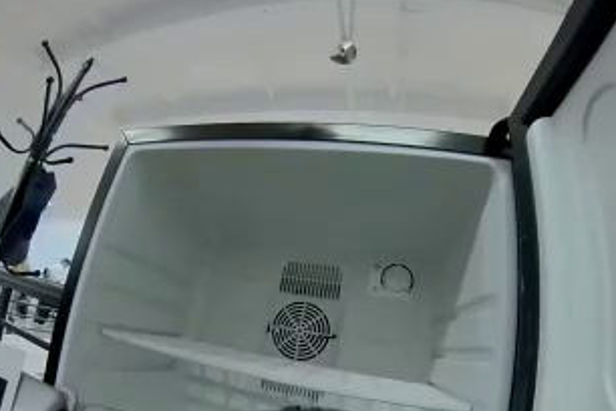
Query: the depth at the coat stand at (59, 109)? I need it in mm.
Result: 929 mm
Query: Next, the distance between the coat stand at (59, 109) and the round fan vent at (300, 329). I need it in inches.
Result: 48.2 in
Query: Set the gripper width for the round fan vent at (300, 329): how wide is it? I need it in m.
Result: 0.087 m
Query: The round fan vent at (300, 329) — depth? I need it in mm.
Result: 441 mm
